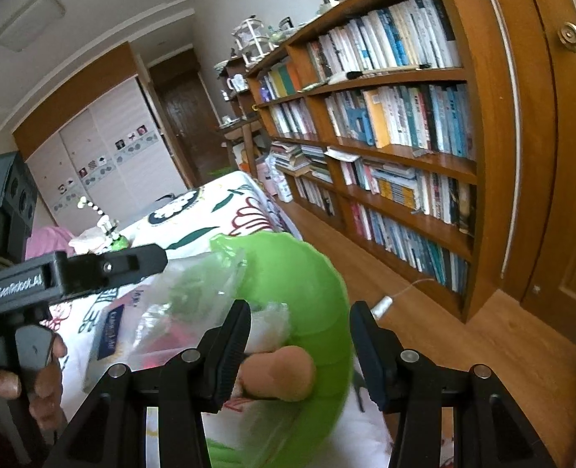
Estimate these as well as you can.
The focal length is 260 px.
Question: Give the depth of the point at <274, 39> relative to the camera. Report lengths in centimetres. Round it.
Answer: It's about 89 cm away.

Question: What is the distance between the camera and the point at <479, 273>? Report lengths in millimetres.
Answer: About 613 mm from the camera.

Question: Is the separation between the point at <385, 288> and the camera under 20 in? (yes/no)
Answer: no

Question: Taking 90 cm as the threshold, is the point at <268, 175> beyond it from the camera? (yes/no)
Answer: yes

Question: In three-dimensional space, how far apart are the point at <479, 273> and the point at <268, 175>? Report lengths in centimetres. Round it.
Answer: It's about 173 cm.

